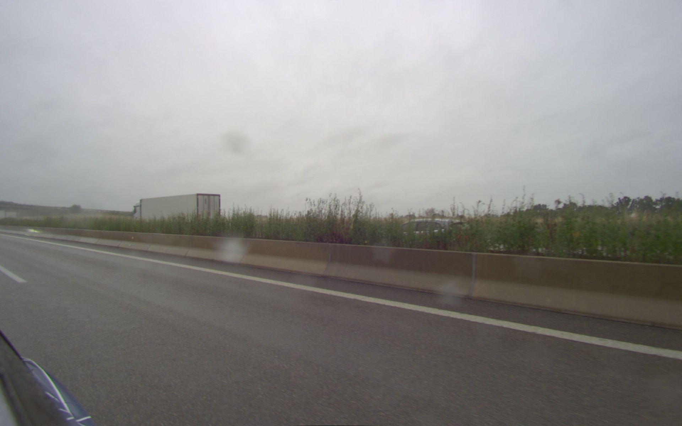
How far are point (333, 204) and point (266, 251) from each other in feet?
7.61

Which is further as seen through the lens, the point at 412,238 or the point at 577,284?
the point at 412,238

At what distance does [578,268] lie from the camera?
5372mm

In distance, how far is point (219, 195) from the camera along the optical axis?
116ft

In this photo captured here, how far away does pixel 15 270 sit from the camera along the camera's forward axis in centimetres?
1030

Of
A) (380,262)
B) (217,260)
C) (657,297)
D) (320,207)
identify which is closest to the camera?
(657,297)

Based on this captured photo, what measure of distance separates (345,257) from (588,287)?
15.2 ft

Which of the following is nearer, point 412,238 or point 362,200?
point 412,238

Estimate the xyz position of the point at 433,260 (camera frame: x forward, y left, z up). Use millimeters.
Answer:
(6863, -1895, -908)

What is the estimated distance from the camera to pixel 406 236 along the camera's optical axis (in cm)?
860

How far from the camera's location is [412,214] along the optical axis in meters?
8.70

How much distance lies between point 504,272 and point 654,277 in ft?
6.25

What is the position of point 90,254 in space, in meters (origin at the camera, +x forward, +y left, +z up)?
(14.94, 10.33, -1.75)

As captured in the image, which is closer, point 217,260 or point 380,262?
point 380,262

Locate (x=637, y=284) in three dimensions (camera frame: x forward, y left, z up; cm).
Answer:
(489, -417, -98)

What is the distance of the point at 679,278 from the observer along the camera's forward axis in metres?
4.64

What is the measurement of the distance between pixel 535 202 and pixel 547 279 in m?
1.60

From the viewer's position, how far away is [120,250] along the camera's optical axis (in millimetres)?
16742

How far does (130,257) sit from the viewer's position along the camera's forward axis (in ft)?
45.6

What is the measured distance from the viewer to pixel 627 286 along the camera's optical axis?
4965 millimetres

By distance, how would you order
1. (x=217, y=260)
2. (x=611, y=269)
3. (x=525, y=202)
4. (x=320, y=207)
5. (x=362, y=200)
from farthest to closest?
(x=217, y=260), (x=320, y=207), (x=362, y=200), (x=525, y=202), (x=611, y=269)

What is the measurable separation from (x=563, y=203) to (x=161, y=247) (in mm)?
14151

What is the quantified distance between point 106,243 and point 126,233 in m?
2.48
